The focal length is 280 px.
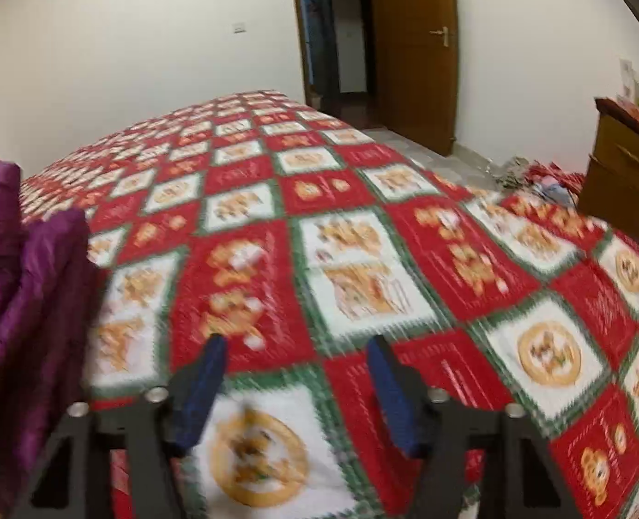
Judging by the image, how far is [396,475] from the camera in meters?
0.096

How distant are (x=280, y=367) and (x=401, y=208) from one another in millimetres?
187

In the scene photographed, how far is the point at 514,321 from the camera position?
0.154 meters

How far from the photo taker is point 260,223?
250 millimetres

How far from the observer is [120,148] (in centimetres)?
60.6

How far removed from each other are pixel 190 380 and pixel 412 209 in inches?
9.34

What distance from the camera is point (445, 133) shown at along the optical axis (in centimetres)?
167.5

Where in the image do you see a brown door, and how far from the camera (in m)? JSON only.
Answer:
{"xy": [412, 45], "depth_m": 1.525}

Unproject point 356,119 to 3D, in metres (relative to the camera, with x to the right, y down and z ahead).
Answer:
(0.425, -1.520, 2.793)

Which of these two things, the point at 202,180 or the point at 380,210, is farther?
the point at 202,180

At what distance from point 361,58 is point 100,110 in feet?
10.045

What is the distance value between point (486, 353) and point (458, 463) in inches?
4.37

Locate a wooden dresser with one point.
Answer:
(624, 168)

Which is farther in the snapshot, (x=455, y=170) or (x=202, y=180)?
(x=455, y=170)

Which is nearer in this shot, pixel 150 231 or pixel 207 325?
pixel 207 325

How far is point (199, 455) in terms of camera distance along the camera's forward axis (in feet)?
0.335

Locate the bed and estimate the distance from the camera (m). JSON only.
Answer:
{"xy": [395, 239], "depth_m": 0.224}

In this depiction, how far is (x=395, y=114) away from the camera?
2.053 meters

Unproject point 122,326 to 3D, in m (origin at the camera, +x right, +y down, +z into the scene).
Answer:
(-0.143, 0.049, 0.165)

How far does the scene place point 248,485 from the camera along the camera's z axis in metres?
0.094
